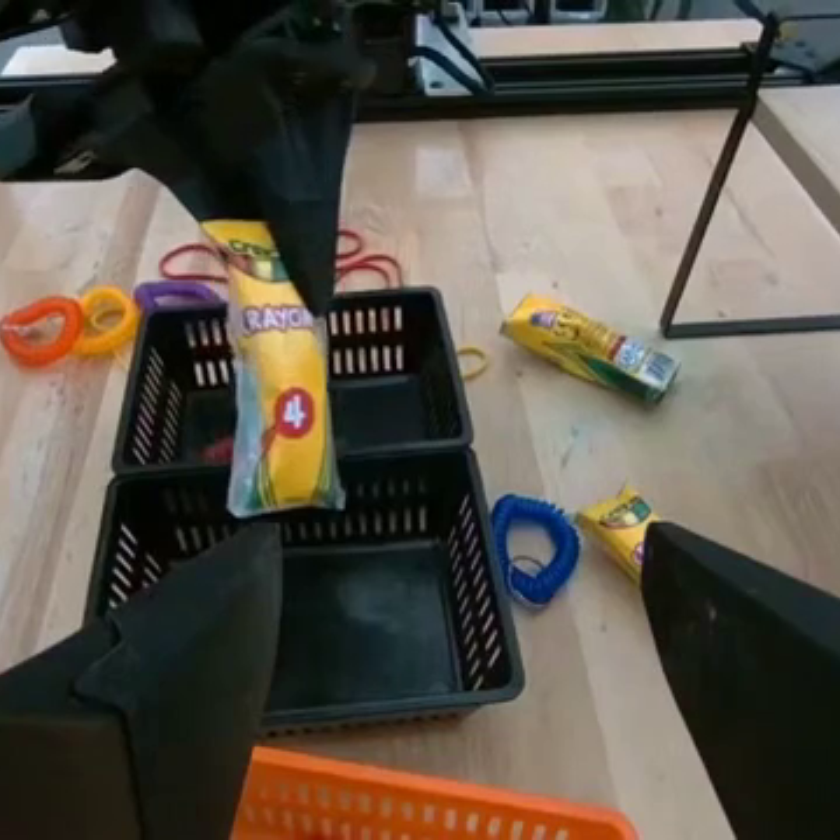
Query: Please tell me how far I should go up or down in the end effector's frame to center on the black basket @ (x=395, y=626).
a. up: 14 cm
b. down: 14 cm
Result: b.
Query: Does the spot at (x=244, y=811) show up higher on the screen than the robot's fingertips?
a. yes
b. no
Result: b.
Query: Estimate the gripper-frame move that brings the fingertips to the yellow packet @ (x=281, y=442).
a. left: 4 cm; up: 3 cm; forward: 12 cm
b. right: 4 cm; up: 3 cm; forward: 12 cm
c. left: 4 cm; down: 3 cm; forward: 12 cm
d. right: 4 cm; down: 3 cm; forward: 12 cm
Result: c.
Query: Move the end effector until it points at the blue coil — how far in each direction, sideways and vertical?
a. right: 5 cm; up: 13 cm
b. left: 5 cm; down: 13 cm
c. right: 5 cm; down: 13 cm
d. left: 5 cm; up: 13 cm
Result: c.
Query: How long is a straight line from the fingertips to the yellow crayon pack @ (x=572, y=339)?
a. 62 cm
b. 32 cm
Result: b.
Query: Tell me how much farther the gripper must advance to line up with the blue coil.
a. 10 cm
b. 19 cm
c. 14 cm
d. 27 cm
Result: b.
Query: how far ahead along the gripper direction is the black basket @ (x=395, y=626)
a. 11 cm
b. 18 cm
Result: b.
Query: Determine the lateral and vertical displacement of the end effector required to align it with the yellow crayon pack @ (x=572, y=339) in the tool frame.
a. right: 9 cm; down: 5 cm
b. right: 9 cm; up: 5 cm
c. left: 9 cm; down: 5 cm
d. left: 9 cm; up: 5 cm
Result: a.
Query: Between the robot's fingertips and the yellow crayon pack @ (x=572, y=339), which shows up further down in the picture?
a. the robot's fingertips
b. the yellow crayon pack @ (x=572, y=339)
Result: a.
